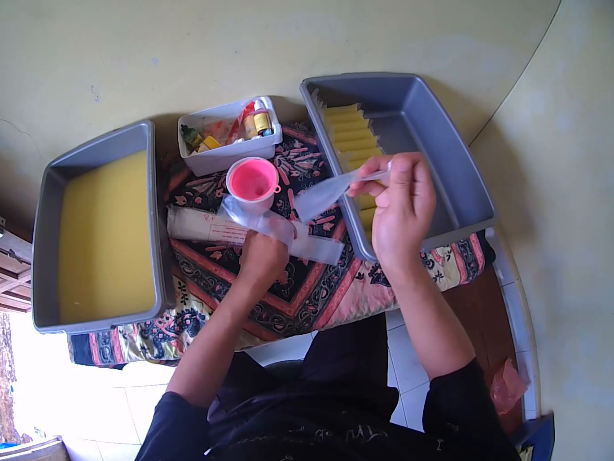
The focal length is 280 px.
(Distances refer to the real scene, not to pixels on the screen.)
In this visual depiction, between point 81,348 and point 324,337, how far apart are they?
0.567m

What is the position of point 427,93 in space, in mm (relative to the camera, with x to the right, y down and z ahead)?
(287, -315, 540)

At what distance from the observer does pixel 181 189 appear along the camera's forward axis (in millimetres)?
527

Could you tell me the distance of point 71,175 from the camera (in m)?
0.462

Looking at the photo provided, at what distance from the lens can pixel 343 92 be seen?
1.752 feet

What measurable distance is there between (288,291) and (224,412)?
301mm

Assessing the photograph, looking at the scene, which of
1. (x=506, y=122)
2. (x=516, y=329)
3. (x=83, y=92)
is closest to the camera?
(x=83, y=92)

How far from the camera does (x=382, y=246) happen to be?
272 mm

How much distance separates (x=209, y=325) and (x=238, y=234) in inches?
6.82

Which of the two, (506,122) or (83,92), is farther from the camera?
(506,122)

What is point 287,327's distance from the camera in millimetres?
459

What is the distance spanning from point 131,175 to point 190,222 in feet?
0.625

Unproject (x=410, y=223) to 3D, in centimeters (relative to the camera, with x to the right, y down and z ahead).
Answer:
(10.0, -0.7, 25.1)

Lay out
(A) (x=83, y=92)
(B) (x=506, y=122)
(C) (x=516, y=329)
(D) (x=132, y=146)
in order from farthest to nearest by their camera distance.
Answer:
(C) (x=516, y=329)
(B) (x=506, y=122)
(D) (x=132, y=146)
(A) (x=83, y=92)

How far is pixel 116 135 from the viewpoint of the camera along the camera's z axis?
0.441 metres

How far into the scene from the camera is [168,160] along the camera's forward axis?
53.8cm

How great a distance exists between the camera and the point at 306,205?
402 millimetres

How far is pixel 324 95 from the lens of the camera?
20.48 inches

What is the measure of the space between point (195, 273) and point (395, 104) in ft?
1.949

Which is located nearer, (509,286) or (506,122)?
(506,122)

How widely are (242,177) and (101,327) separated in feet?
1.146

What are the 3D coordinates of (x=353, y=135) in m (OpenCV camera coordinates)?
(0.098, -0.191, 0.532)
